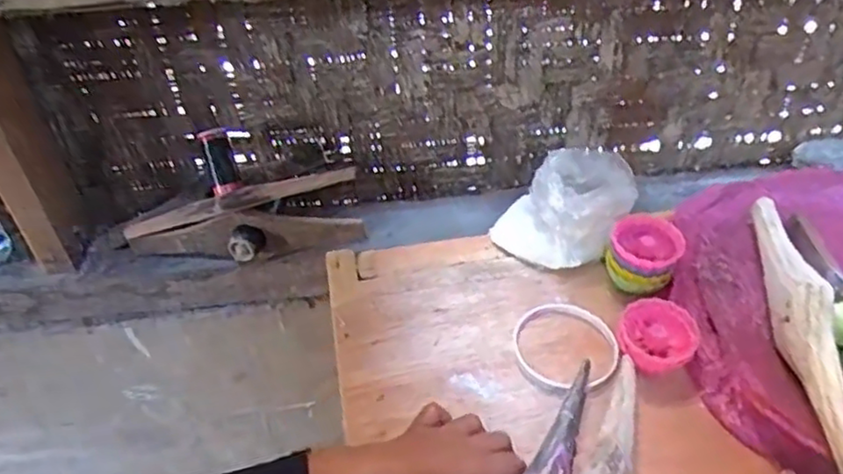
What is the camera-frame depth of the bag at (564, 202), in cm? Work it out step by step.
Edges: (615, 152), (529, 263)
True size across the view ~ 14.0 cm
Size in pixels = sqrt((615 - 529)**2 + (263 - 152)**2) = 140 px
Focal length ~ 670 px
Distance = focal length * true size / size in pixels = 670 * 14.0 / 140 = 67.0 cm
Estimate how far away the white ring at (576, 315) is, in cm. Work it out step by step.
Edges: (513, 348), (620, 348)
True size across the view ~ 9.4 cm
Size in pixels = 620 - 513 = 107 px
Distance = focal length * true size / size in pixels = 670 * 9.4 / 107 = 58.9 cm
